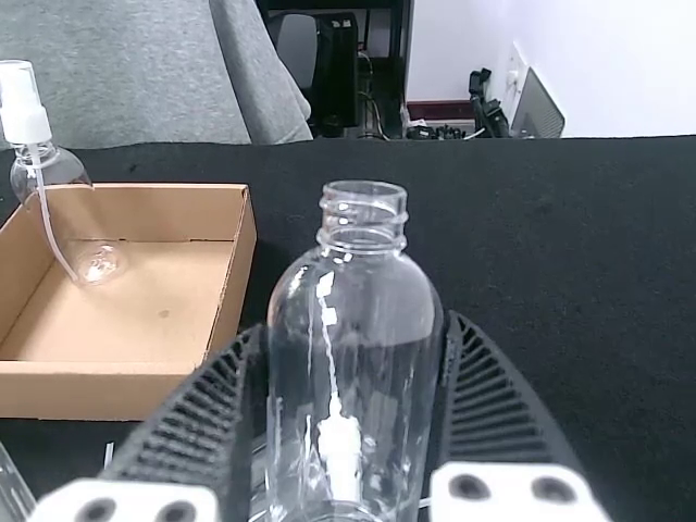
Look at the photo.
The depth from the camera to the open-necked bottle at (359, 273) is 11.8 cm.
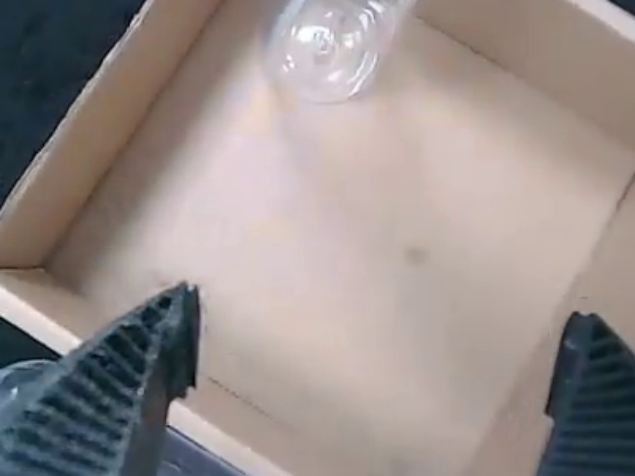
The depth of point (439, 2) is 22.5 cm.
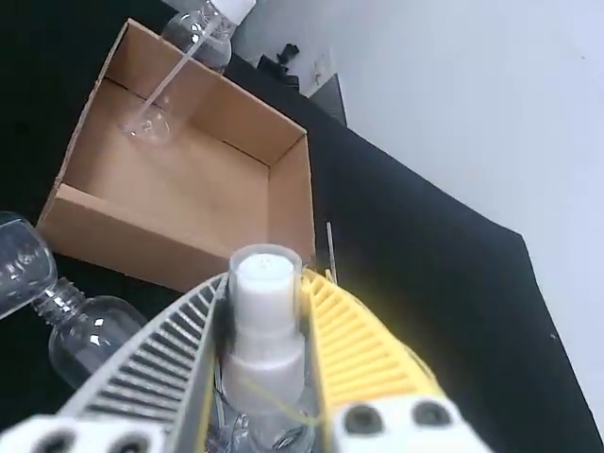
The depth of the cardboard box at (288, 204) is 34.2 cm.
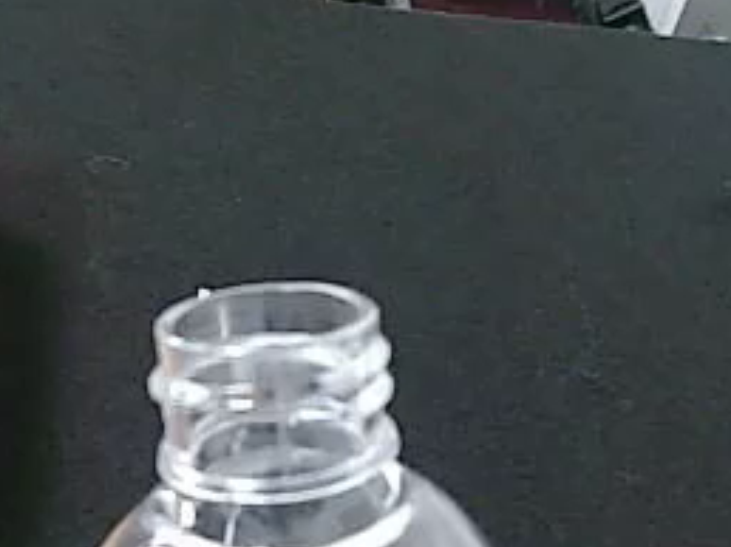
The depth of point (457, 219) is 38.0 cm.
